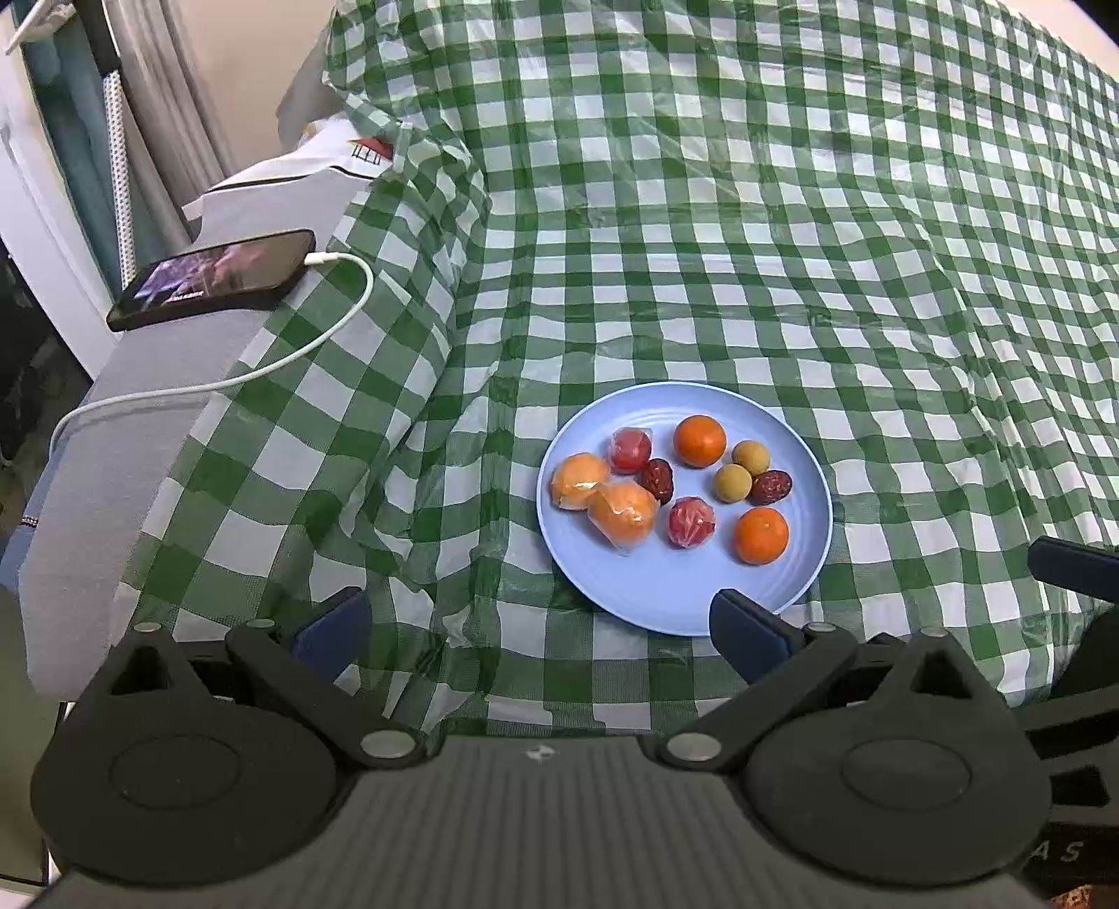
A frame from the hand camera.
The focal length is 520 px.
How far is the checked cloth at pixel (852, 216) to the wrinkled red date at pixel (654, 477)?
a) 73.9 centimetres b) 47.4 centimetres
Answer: b
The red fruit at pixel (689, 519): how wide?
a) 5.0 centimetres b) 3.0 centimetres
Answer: b
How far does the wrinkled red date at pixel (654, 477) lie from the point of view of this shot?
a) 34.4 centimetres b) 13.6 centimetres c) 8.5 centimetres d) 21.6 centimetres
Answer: a
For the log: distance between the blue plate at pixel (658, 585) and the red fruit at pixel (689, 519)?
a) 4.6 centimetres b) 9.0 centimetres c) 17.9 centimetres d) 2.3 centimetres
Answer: a
